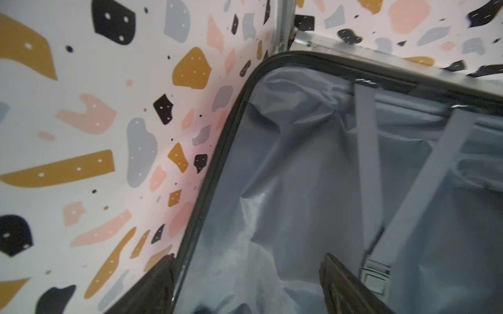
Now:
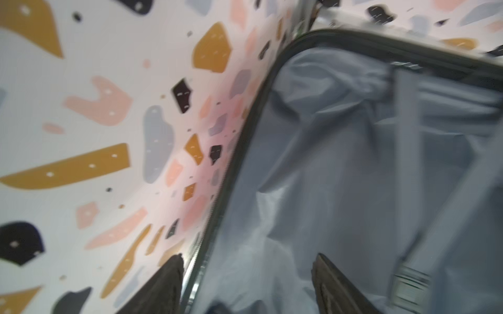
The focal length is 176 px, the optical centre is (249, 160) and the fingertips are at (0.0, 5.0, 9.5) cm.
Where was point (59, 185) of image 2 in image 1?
[49, 184]
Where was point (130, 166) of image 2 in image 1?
[114, 170]
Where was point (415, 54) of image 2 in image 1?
[366, 71]
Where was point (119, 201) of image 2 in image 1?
[104, 203]
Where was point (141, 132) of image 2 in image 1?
[125, 141]
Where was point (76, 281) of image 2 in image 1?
[61, 277]
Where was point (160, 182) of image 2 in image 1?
[144, 187]
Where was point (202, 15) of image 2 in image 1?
[179, 42]
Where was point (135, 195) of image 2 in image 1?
[119, 198]
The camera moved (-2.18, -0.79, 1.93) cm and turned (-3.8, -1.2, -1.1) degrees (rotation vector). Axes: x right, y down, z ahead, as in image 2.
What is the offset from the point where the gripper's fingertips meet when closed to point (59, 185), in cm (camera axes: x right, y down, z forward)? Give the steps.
Match in image 1: (49, 184)
Lens distortion: small
Corrected for the turn = (49, 184) rotated by (3.8, 1.2, 1.1) degrees = (58, 168)
Shift in y = 168 − 185 = -17 px
Pixels from centre = 168 − 160 = 8 px
Depth = (focal length × move down − pixels from centre × move ahead) ÷ shift = (176 × (-0.79) − 8 × 1.93) ÷ (-17) = (-139.04 − 15.44) ÷ (-17) = -154.48 ÷ (-17) = 9.1 cm
Right of the camera = (x − centre x) × depth ÷ focal length = (59 − 249) × 9.1 ÷ 176 = -9.8 cm
Down from the camera = (y − centre y) × depth ÷ focal length = (185 − 160) × 9.1 ÷ 176 = 1.3 cm
Offset = (right, down, depth) − fingertips = (-9.8, 1.3, 9.1) − (0.0, 5.0, 9.5) = (-9.8, -3.7, -0.4) cm
Between the fingers? no
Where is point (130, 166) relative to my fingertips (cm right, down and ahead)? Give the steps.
Match in image 1: (114, 170)
Lens distortion: small
Corrected for the turn = (114, 170) rotated by (3.8, 1.2, 1.1) degrees = (120, 156)
Shift in x = 120 − 130 = -10 px
Pixels from centre = 120 − 249 = -129 px
Depth = (focal length × move right − pixels from centre × move ahead) ÷ shift = (176 × (-2.18) − (-129) × 1.93) ÷ (-10) = (-383.68 − (-248.97)) ÷ (-10) = -134.71 ÷ (-10) = 13.5 cm
Right of the camera = (x − centre x) × depth ÷ focal length = (130 − 249) × 13.5 ÷ 176 = -9.1 cm
Down from the camera = (y − centre y) × depth ÷ focal length = (166 − 160) × 13.5 ÷ 176 = 0.5 cm
Offset = (right, down, depth) − fingertips = (-9.1, 0.5, 13.5) − (0.0, 5.0, 9.5) = (-9.1, -4.5, 4.0) cm
Between the fingers? no
